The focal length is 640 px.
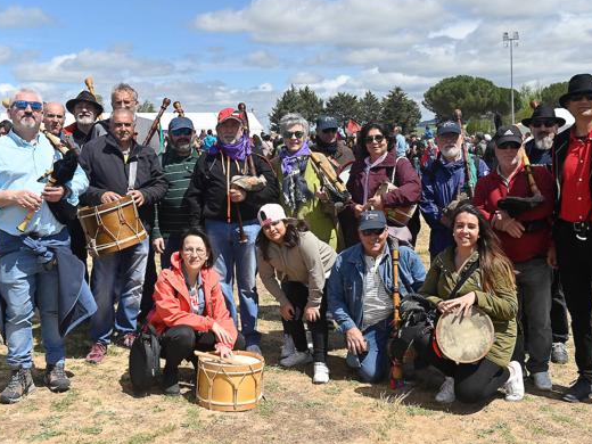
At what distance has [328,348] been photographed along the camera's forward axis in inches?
230

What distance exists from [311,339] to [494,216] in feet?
7.08

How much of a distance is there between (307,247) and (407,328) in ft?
3.31

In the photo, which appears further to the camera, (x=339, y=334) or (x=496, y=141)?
(x=339, y=334)

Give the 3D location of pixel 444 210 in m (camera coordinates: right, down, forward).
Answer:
(1.32, -0.11, 5.65)

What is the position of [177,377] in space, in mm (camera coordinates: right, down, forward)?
(-891, 1165, 4813)

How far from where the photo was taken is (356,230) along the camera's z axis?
6.20 meters

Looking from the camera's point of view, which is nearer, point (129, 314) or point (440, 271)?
point (440, 271)

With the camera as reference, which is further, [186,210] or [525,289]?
[186,210]

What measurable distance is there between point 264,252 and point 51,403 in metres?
1.94

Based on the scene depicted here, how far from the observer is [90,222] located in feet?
16.5

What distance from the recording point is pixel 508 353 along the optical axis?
4464 mm

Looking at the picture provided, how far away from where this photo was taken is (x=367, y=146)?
5744mm

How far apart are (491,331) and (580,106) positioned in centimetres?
160

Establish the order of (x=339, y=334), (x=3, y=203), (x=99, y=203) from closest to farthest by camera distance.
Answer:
(x=3, y=203) < (x=99, y=203) < (x=339, y=334)

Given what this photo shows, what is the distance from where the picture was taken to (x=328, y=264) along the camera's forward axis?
5.38 meters

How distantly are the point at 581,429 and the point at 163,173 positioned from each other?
3840mm

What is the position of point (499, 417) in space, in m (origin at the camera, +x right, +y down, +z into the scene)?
(1.36, 1.31, 4.29)

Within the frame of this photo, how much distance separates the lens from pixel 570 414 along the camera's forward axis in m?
4.28

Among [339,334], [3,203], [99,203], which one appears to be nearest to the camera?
[3,203]

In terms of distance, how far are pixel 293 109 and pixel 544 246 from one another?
69.0m

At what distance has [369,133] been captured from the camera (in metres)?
5.65

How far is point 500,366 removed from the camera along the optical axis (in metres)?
4.43
